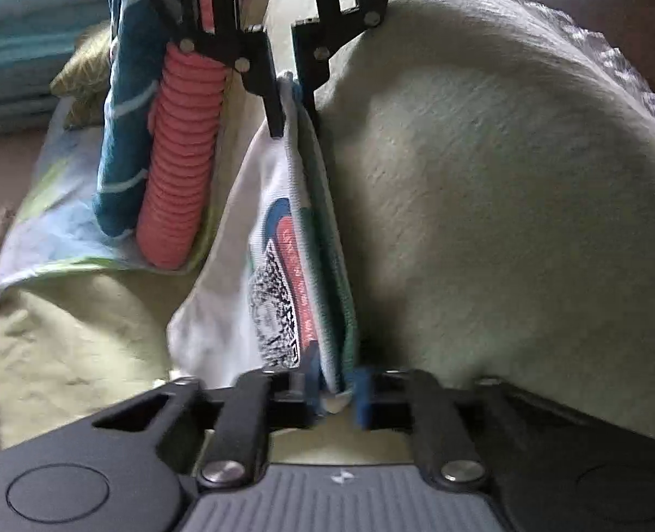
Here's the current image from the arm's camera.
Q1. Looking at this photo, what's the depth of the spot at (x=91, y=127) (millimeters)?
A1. 845 mm

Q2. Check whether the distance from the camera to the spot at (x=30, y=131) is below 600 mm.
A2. no

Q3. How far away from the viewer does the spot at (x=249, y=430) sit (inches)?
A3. 3 in

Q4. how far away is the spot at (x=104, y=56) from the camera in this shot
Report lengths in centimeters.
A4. 72 cm

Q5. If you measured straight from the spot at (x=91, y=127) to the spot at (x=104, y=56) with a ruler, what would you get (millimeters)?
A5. 191 mm

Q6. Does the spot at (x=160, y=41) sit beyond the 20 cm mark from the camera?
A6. yes

